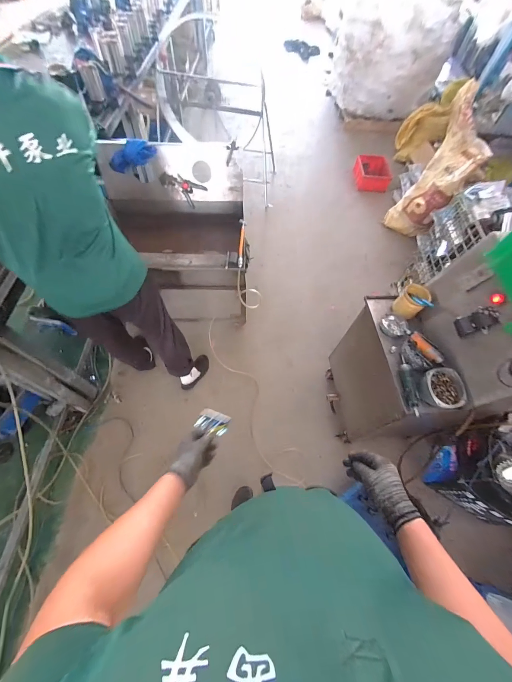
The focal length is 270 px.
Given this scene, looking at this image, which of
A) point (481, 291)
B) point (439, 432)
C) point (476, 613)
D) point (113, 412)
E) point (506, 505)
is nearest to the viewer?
point (476, 613)

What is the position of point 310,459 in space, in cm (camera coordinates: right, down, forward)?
(29.8, 65.7, 150.8)

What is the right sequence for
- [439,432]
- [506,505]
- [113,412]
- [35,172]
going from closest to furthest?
[35,172] → [506,505] → [439,432] → [113,412]

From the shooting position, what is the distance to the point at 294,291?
214.0 centimetres

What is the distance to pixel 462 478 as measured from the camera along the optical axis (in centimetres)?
118.8

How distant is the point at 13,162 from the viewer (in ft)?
2.151

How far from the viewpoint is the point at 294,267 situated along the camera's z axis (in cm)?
227.8

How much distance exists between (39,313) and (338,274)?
2.113 m

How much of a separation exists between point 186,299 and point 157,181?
79.4 centimetres

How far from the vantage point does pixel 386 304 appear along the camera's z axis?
3.821 ft

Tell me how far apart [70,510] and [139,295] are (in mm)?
1093

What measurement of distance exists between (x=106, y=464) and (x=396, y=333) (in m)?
1.544

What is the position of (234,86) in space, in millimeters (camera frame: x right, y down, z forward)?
(-167, -1991, 2148)

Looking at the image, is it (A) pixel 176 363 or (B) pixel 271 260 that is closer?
(A) pixel 176 363

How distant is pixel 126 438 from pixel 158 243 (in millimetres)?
1124

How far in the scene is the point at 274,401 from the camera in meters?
1.645

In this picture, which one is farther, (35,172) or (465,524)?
(465,524)

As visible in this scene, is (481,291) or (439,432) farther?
(439,432)

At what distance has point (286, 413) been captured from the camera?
162.1 centimetres

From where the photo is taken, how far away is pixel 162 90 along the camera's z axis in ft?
6.818

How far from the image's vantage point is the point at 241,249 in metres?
1.249

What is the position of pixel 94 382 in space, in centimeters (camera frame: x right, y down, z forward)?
(-93.3, 24.0, 158.0)

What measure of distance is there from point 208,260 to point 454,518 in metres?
1.851
